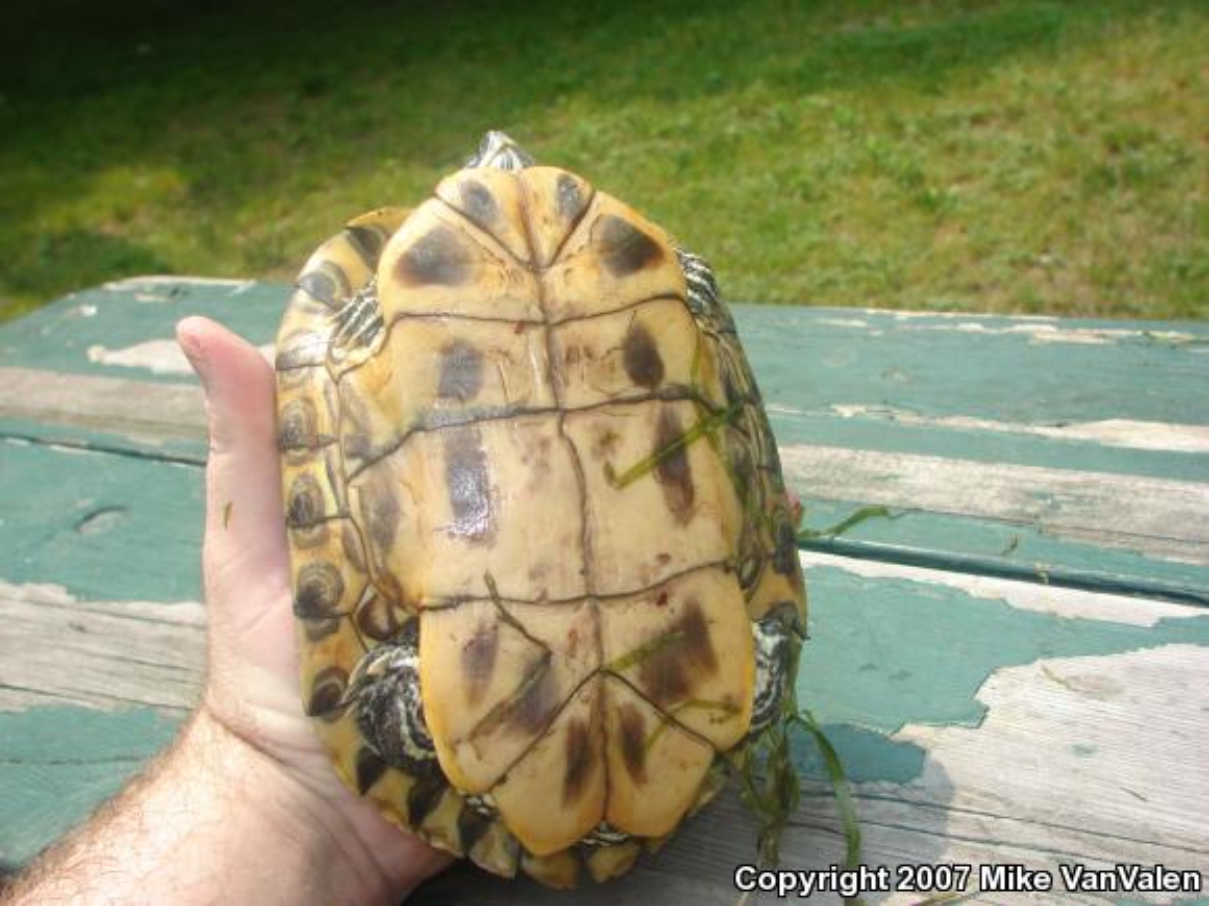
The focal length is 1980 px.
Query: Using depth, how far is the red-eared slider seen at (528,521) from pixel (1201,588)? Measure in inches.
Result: Somewhere around 11.0 in.
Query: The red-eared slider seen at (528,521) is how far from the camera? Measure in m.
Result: 0.553 m.
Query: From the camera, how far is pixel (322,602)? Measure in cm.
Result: The depth is 59.0 cm.
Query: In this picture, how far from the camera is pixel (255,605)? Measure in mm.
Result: Estimated at 622 mm.
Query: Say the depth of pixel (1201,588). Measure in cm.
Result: It's 70.5 cm away.
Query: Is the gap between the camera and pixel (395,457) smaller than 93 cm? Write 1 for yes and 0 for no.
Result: 1
